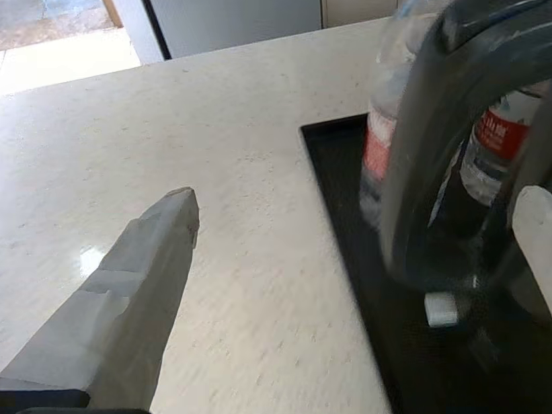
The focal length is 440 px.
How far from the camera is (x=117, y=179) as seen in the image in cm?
43.9

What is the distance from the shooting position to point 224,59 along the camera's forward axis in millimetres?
541

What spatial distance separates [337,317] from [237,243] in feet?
0.35

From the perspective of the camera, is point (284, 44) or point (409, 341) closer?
point (409, 341)

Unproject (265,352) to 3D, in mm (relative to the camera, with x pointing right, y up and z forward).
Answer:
(-7, -104, 310)

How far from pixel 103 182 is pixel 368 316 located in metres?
0.28

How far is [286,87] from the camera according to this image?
1.623 ft

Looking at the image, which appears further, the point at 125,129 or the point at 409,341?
the point at 125,129

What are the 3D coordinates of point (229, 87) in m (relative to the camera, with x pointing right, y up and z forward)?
(-0.051, 0.135, 0.507)

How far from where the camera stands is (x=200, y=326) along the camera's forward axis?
332mm

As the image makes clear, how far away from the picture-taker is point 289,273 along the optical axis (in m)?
0.35

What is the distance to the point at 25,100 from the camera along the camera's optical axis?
530 mm

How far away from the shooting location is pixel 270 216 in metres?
0.39

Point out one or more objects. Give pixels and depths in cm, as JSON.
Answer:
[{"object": "counter", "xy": [54, 179], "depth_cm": 44.7}]

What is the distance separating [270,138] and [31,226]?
23.3 centimetres

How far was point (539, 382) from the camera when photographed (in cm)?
25.6

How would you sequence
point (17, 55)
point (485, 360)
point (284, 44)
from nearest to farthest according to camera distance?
1. point (485, 360)
2. point (284, 44)
3. point (17, 55)

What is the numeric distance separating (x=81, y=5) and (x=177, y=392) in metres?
2.22
